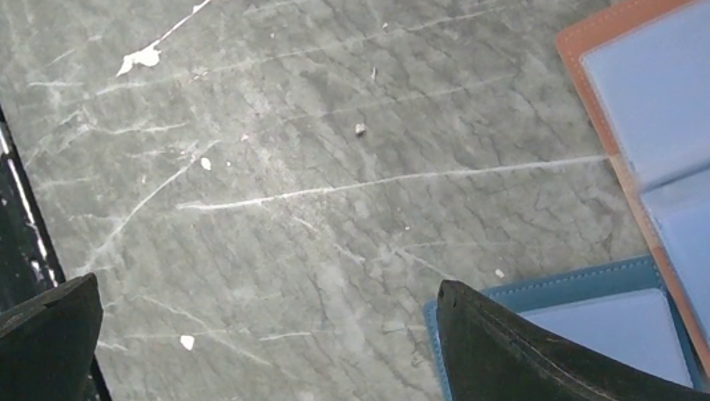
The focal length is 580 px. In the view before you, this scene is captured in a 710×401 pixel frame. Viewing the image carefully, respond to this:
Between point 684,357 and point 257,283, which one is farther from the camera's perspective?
point 257,283

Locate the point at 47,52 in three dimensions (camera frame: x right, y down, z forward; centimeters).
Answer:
(-21.1, -10.2, 37.6)

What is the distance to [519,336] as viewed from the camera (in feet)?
0.346

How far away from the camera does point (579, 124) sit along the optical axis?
10.62 inches

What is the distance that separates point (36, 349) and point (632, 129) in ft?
0.765

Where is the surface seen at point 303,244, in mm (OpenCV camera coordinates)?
(-28, 24, 310)

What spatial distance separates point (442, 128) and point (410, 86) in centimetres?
2.7

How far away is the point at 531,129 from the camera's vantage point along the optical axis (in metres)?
0.276

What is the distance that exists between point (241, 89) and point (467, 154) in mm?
131

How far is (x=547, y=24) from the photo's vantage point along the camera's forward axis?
0.903ft

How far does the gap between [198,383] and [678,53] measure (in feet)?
0.942

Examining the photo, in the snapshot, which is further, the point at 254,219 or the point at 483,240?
the point at 254,219

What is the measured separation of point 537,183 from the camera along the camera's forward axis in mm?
274

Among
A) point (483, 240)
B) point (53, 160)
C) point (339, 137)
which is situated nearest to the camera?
point (483, 240)

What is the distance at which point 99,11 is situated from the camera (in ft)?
1.187

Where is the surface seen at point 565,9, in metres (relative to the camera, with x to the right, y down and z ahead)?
(0.093, -0.085, 0.273)

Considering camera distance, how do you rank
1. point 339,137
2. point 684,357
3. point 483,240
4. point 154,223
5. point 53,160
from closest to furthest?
point 684,357 → point 483,240 → point 339,137 → point 154,223 → point 53,160

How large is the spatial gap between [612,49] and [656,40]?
0.051 feet

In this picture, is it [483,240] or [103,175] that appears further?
[103,175]

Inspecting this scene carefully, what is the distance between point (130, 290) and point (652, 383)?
0.320 m

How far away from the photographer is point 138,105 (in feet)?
1.145

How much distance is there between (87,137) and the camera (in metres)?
0.362

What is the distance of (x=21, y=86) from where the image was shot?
383 mm
